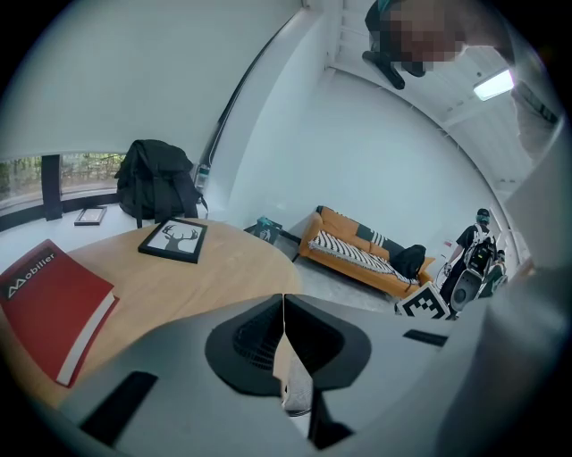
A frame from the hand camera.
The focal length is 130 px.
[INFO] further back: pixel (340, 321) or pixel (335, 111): pixel (335, 111)
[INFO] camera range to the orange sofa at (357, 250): 4.5 ft
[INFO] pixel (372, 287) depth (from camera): 4.8 ft
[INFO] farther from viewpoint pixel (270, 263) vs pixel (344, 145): pixel (344, 145)
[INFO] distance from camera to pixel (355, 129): 4.7 ft
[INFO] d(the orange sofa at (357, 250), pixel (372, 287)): 2.0 ft
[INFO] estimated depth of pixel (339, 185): 5.4 ft
